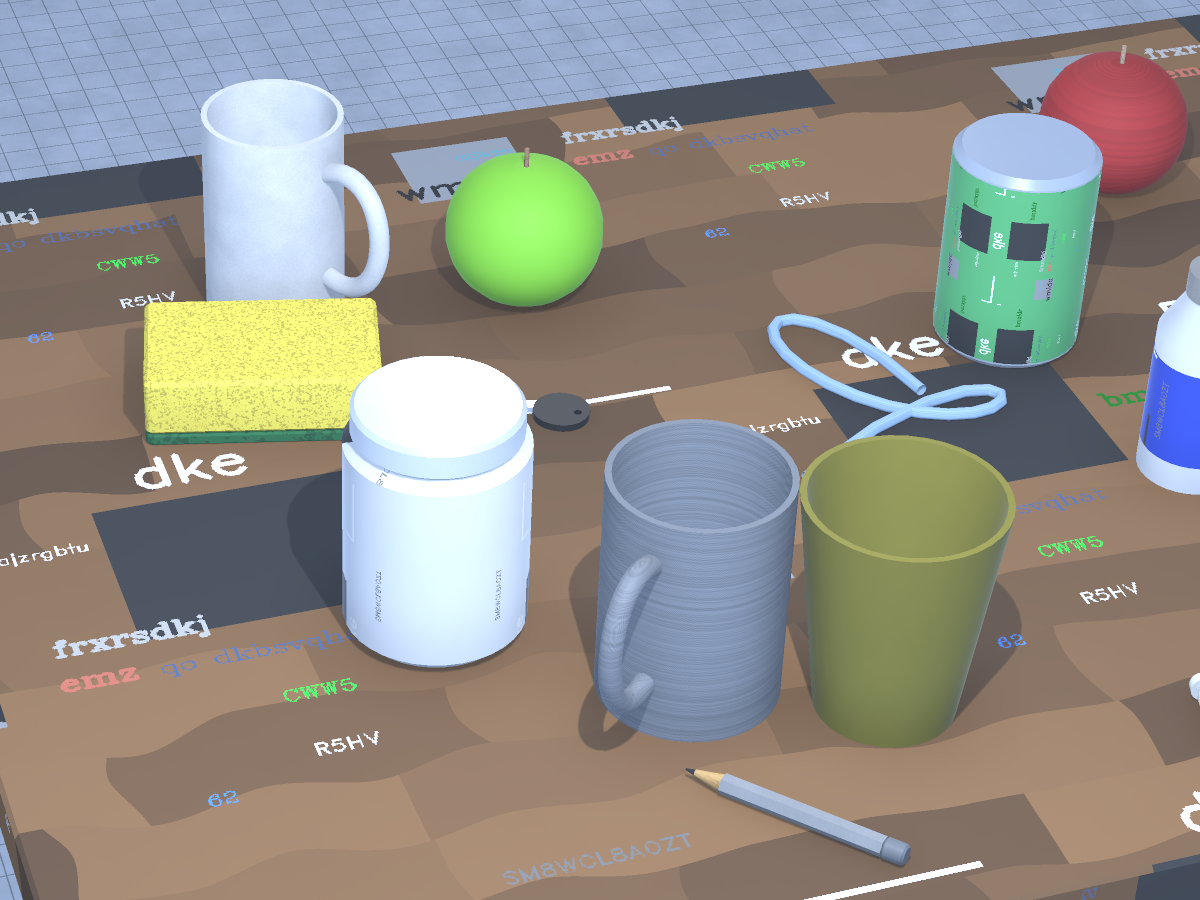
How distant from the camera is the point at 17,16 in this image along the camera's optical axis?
3791mm

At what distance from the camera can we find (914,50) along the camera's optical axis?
12.508ft

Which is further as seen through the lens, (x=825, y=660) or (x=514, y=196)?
(x=514, y=196)

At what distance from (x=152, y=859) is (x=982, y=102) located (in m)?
0.770

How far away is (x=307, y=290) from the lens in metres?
1.664

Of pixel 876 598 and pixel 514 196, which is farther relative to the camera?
pixel 514 196

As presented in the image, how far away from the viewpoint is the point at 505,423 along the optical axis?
1414 mm

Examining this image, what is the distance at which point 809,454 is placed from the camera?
1608 mm

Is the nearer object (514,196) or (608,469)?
(608,469)

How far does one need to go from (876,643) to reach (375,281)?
0.381 meters

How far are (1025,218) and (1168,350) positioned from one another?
0.353 ft

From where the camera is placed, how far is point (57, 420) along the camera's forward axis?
1606 millimetres

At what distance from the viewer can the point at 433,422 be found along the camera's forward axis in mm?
1412

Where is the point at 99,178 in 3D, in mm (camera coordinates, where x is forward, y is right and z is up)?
(1792, -270, 146)

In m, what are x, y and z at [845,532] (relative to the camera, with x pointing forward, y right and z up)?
(1.442, 0.107, -0.036)

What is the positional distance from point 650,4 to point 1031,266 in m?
2.286

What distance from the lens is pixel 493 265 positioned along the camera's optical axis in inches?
65.53
